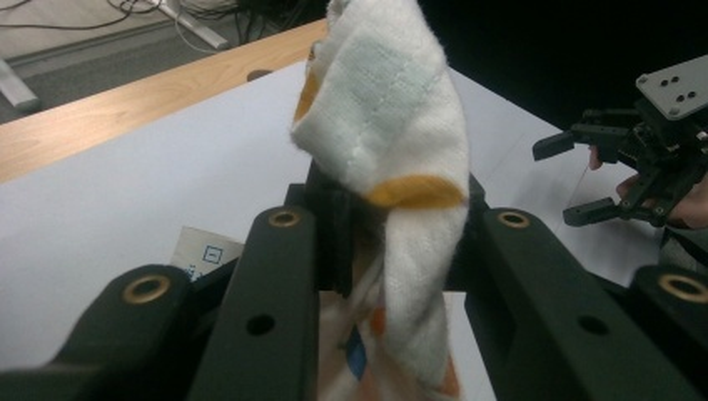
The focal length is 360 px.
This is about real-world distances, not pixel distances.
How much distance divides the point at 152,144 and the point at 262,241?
34.1 cm

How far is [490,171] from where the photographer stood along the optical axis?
44.0 cm

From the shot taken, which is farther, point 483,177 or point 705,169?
point 483,177

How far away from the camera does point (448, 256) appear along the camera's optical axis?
0.079 meters

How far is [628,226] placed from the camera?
430 millimetres

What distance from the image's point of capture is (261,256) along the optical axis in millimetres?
68

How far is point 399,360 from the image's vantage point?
8.2 centimetres

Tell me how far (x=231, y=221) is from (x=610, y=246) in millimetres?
402

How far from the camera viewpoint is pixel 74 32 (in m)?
1.591

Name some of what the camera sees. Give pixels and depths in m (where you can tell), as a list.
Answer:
- small printed card [204, 251]
- fabric [393, 126]: 0.079 m

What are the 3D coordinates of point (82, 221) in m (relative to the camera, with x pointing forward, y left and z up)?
(0.289, 0.218, -0.017)

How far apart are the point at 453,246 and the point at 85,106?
0.467 m

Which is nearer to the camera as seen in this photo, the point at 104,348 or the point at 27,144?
the point at 104,348

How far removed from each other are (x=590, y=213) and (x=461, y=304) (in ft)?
0.461

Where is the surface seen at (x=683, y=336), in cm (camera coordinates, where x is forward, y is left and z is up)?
(5.4, -5.0, -2.0)

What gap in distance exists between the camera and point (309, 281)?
6.3 centimetres

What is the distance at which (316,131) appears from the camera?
0.270ft

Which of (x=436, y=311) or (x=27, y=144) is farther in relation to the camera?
(x=27, y=144)
